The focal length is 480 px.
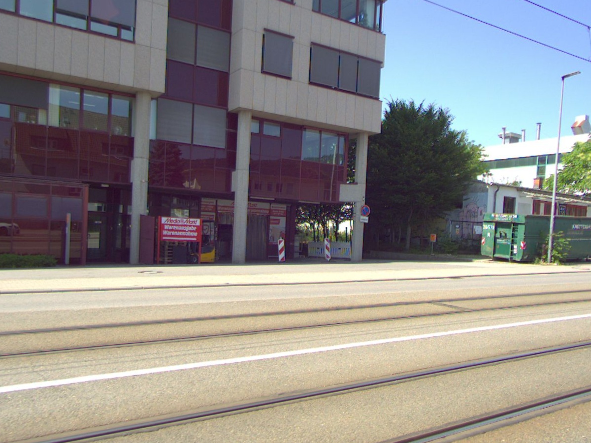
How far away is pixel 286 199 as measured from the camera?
99.2ft

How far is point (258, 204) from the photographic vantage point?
30.5 metres

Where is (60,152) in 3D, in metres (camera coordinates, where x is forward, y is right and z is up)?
(19.33, -9.65, 2.72)

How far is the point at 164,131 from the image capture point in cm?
2177

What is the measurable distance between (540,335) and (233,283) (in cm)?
720

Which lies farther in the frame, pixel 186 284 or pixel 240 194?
pixel 240 194

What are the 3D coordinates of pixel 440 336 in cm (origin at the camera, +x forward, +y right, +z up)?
(623, 181, -139)

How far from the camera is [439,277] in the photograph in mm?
15267

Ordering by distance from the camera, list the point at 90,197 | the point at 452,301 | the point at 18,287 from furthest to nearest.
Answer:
1. the point at 90,197
2. the point at 18,287
3. the point at 452,301

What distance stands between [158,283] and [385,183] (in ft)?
69.9

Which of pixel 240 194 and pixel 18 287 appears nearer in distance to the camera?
pixel 18 287

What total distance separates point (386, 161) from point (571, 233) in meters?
10.7

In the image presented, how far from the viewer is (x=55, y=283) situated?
1042cm

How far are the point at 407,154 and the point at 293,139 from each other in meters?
7.70

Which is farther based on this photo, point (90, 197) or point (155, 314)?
point (90, 197)

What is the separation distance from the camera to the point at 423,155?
2954cm

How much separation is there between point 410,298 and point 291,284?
3.56 metres

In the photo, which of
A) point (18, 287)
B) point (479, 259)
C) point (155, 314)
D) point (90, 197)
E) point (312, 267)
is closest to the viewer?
point (155, 314)

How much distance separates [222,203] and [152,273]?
16.2m

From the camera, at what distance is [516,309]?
337 inches

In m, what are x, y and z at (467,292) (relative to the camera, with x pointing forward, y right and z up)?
(10.74, 3.67, -1.47)

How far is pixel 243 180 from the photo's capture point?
23236 millimetres

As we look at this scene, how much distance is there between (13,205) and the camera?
656 inches
